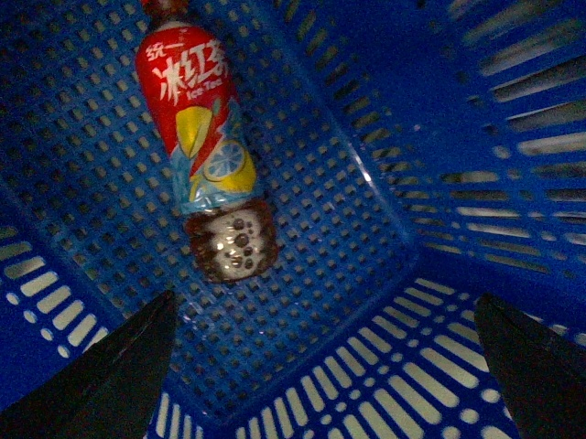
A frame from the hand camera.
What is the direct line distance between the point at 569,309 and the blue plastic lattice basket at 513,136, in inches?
4.7 inches

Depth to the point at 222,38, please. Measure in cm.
29.5 centimeters

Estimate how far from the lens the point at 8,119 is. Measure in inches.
10.4 inches

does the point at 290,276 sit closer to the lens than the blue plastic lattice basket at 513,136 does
no

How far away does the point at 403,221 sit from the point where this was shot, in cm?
34.5 centimeters

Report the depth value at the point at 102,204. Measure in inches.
11.2 inches

